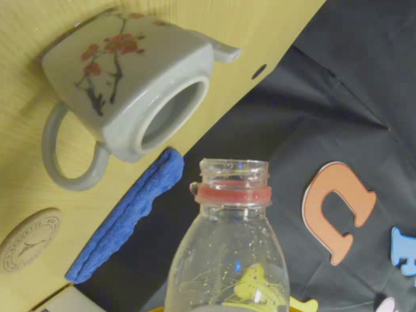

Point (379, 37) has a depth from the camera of 59.7 cm.
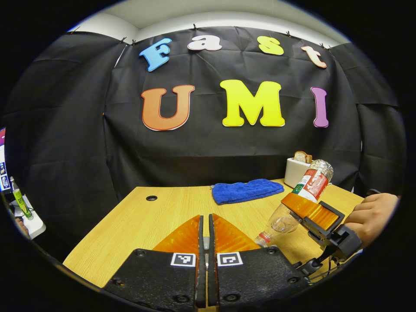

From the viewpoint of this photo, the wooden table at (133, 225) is 34.6 cm away.
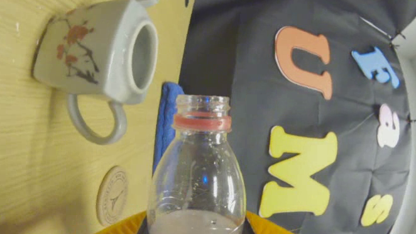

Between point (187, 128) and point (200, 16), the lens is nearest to point (187, 128).
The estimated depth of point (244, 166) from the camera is 65.2 cm.
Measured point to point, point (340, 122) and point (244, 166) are 47.4 cm apart.
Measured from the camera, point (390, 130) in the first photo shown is 91.6 cm away.
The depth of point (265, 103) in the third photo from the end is 85.3 cm.
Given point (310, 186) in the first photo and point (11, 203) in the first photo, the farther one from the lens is point (310, 186) in the first photo.
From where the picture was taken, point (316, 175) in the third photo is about 65.9 cm away.
